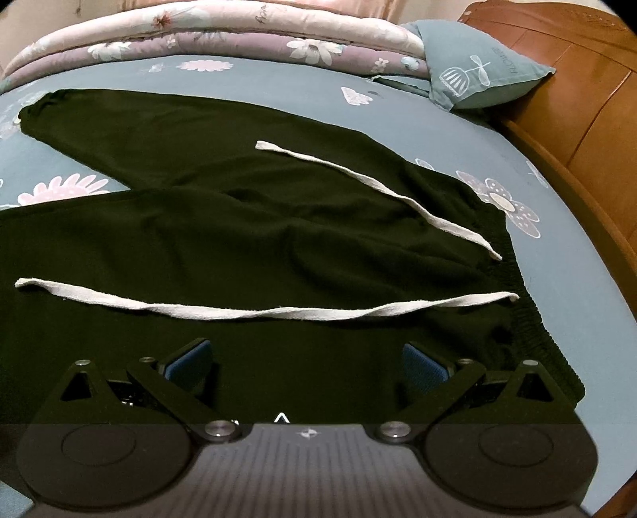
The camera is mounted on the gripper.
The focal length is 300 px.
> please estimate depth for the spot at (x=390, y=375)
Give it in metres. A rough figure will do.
Around 0.17 m.
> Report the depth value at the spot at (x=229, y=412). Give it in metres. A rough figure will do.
Around 0.14 m.
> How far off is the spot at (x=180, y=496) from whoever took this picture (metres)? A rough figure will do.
Around 0.04 m.
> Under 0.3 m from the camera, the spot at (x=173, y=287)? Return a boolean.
True
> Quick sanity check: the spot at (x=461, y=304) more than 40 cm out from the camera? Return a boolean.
False
